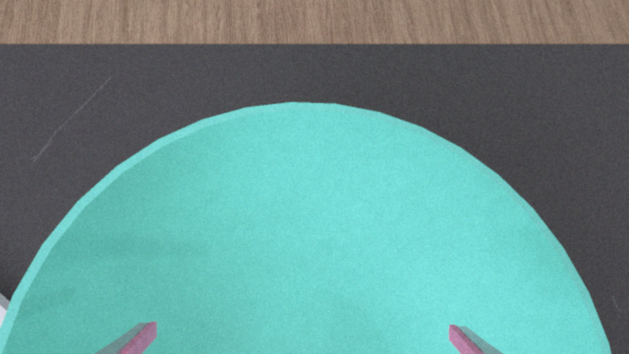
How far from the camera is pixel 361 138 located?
0.635ft

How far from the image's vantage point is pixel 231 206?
204mm

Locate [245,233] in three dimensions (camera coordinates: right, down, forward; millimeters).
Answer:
(-28, 23, 210)

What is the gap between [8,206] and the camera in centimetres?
21.7

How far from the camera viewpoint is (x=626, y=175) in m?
0.26

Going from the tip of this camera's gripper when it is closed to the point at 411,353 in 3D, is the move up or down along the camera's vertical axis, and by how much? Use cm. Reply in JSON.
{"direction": "down", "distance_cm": 2.6}

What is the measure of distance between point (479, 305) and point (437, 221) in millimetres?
35

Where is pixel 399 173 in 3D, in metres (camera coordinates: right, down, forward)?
(0.033, -0.001, 0.200)

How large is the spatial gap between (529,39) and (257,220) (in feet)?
4.61

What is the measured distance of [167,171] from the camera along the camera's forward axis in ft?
0.59

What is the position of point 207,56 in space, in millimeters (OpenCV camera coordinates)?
(-53, -60, 257)

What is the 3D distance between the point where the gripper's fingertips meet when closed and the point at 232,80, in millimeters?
144

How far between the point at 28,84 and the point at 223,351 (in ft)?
0.51

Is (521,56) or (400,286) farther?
(521,56)

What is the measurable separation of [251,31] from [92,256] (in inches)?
48.00

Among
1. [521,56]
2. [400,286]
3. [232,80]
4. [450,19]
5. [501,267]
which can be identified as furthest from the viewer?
[450,19]

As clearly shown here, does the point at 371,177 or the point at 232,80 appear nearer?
the point at 371,177

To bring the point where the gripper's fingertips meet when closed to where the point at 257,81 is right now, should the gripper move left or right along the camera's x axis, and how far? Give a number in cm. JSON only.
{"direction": "left", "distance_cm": 2.5}

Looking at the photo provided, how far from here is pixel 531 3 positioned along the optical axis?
1467 millimetres

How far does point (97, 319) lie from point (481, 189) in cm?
14.2

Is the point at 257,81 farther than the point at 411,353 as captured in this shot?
Yes

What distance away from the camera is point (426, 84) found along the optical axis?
0.871 ft

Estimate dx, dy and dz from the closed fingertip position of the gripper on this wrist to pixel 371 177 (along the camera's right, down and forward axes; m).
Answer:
(0.026, -0.044, 0.055)

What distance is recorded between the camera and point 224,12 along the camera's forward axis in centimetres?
133.6

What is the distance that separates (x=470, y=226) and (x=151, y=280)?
12.2 cm

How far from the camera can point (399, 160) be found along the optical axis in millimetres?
197

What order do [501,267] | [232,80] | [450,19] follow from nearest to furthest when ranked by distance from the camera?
[501,267] < [232,80] < [450,19]
